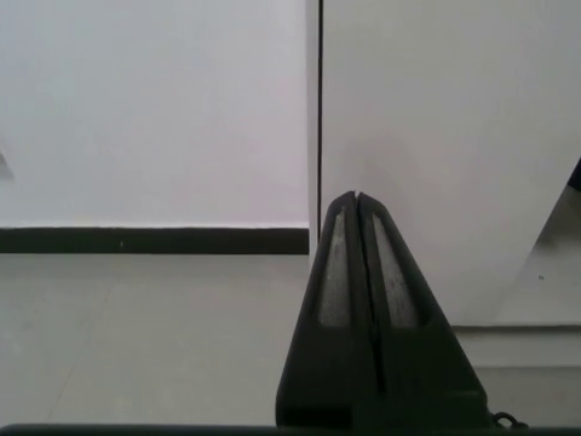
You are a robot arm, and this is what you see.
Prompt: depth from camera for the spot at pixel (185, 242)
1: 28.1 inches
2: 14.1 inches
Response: 1

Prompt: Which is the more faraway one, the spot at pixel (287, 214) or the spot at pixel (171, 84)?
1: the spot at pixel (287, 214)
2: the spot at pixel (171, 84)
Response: 1

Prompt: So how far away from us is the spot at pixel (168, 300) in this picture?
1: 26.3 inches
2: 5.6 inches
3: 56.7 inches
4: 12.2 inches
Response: 1

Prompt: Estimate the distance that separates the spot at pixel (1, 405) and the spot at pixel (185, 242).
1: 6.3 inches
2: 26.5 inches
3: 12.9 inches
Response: 3

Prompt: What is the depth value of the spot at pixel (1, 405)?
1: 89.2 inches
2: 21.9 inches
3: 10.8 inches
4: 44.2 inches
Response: 2

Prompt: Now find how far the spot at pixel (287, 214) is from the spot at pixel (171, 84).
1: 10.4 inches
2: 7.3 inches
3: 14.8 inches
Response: 1

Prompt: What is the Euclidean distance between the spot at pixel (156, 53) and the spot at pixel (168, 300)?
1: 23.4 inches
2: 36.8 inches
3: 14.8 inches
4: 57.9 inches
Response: 3

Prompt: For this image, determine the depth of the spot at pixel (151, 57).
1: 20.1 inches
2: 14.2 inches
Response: 1

